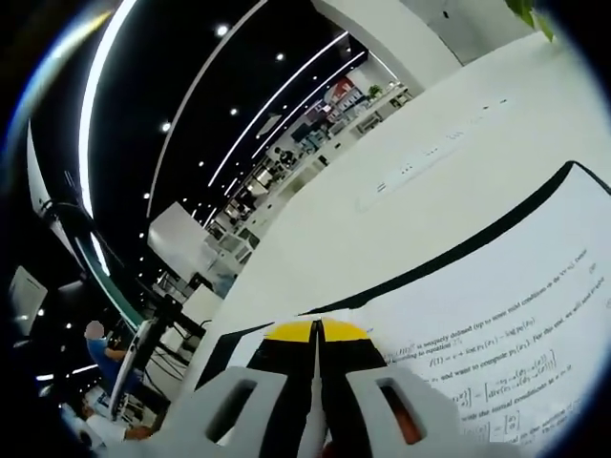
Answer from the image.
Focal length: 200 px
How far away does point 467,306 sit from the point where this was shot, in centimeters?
6.7 cm

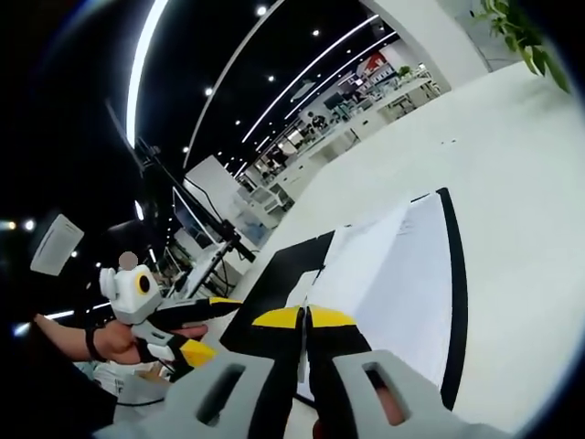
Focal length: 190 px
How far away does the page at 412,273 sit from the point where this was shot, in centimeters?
18.4 cm

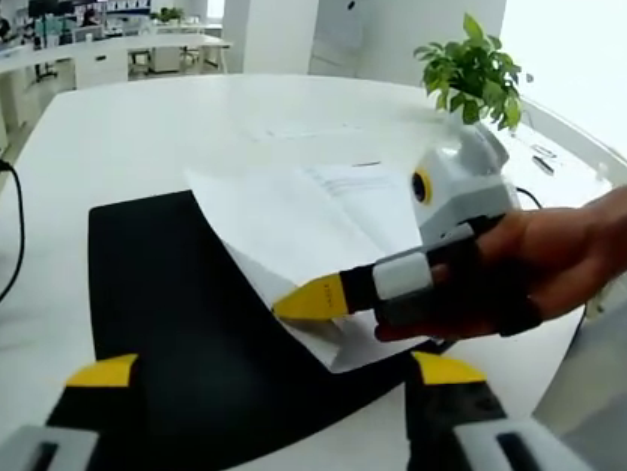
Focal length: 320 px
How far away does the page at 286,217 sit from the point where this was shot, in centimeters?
37.3 cm

